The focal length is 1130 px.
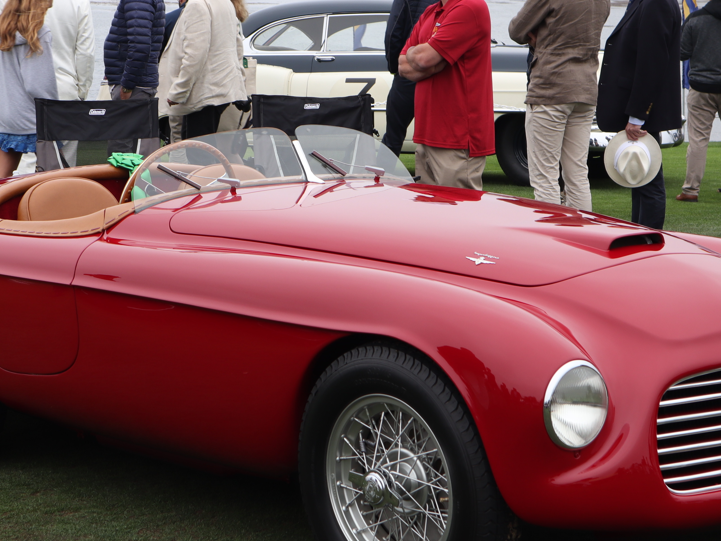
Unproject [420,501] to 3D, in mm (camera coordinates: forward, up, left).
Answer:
(2755, -563, -147)

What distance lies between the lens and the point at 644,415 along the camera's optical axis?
2517 millimetres

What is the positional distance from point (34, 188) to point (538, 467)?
2.43m

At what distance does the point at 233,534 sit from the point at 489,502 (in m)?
1.05

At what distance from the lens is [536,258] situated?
2.93 meters

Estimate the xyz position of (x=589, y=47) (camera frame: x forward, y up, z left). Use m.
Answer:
(6.97, 1.37, -1.41)

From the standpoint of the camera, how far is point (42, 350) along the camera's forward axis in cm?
357

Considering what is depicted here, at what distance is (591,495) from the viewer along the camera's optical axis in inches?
97.7

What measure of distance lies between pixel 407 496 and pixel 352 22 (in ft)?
30.5

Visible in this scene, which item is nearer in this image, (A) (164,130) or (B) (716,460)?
(B) (716,460)

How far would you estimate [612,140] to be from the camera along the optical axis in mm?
6657

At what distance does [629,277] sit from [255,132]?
1.58m

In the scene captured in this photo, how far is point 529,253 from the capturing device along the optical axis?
117 inches

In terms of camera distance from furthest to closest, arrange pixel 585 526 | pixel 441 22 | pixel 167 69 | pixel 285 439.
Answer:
pixel 167 69 → pixel 441 22 → pixel 285 439 → pixel 585 526

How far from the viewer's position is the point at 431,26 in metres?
6.18

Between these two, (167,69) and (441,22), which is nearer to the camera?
(441,22)

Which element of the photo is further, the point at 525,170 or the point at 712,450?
the point at 525,170

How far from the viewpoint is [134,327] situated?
3.27m

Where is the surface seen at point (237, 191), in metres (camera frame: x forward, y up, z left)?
(3.71, 0.26, 0.40)

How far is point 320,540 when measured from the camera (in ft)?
9.56

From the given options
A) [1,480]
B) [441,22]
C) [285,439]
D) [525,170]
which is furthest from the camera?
[525,170]

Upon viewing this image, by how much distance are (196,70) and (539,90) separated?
245 cm

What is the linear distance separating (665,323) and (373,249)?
2.64ft
